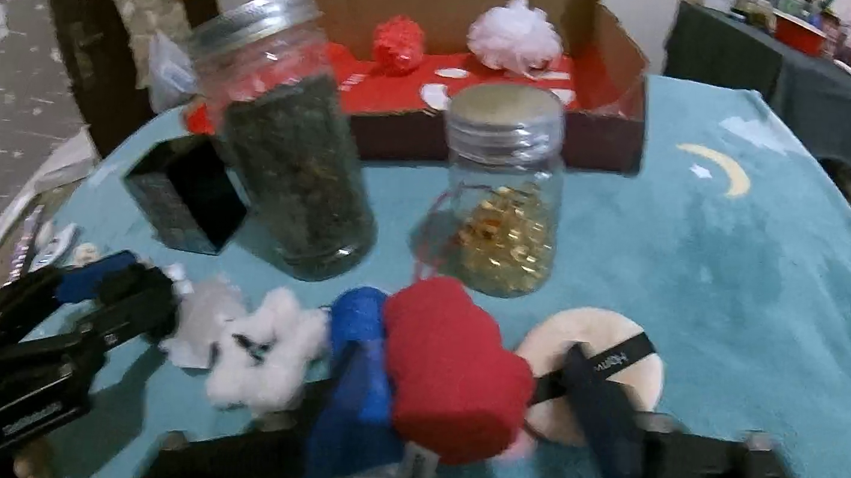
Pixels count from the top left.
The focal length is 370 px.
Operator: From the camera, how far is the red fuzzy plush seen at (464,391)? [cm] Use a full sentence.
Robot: The distance between the lens and the red fuzzy plush seen at (464,391) is 9.9 cm.
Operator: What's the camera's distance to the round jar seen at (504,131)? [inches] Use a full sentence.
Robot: From the lens, the round jar seen at (504,131) is about 4.2 in away.
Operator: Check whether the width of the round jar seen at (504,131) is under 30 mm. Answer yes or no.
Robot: No.
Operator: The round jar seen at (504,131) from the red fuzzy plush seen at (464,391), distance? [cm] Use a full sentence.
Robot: Taking depth into account, the round jar seen at (504,131) and the red fuzzy plush seen at (464,391) are 7.7 cm apart.
